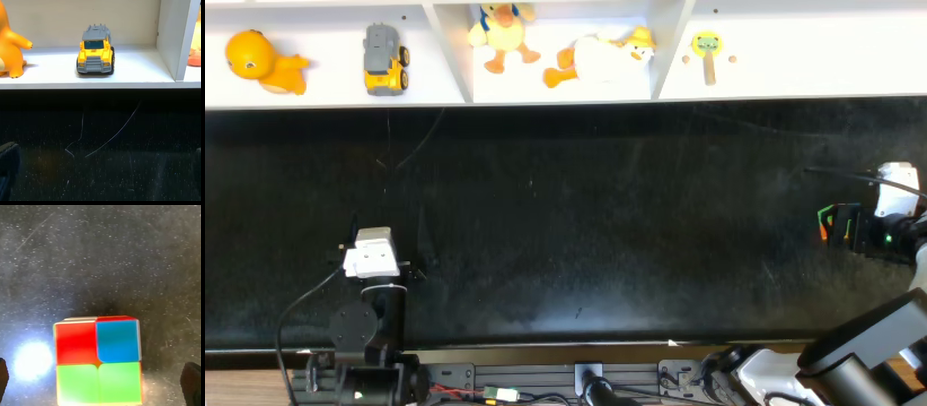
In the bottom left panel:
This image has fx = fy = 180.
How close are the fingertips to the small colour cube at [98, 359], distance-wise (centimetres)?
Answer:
0.6 centimeters
